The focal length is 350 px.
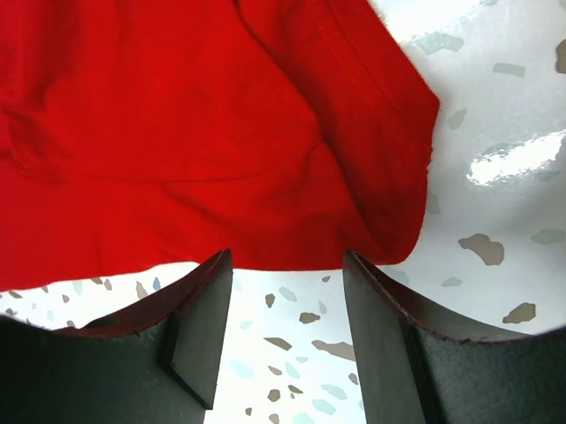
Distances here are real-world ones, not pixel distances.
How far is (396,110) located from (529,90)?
0.047m

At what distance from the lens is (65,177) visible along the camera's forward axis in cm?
23.0

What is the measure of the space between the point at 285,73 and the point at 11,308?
1.161ft

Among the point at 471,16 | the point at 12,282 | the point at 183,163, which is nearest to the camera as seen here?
the point at 471,16

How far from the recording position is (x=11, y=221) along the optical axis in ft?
0.877

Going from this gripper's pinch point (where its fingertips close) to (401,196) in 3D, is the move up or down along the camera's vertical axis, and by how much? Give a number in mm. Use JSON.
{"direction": "up", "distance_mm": 27}

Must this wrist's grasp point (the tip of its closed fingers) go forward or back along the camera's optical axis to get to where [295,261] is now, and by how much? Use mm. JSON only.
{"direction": "forward", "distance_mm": 31}

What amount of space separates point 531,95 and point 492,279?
78mm

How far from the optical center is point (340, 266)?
6.82 inches

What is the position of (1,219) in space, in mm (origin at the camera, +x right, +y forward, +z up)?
(-228, 271, -2)

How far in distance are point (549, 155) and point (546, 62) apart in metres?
0.033

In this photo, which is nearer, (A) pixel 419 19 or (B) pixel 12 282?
(A) pixel 419 19

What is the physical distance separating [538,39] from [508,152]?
0.131 feet

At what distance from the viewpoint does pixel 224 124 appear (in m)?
0.167

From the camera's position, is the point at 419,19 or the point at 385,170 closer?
the point at 419,19

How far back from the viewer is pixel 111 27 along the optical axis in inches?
6.89

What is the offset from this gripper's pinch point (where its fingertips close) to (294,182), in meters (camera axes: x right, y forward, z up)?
(0.003, 0.018, 0.035)

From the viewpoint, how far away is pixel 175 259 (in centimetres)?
21.6

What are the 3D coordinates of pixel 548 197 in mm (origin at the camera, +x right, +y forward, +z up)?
(102, 136, 8)

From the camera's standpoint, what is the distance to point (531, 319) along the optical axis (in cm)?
15.5

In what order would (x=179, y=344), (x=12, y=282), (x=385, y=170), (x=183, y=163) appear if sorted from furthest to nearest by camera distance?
(x=12, y=282) → (x=183, y=163) → (x=385, y=170) → (x=179, y=344)

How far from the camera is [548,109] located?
12.6cm

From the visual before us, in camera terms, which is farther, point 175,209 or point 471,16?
point 175,209

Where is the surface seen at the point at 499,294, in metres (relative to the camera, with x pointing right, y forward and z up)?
(0.095, 0.156, -0.035)

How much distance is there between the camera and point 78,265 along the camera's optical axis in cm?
25.3

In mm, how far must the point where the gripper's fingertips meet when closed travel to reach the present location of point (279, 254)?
33

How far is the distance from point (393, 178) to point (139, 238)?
0.162m
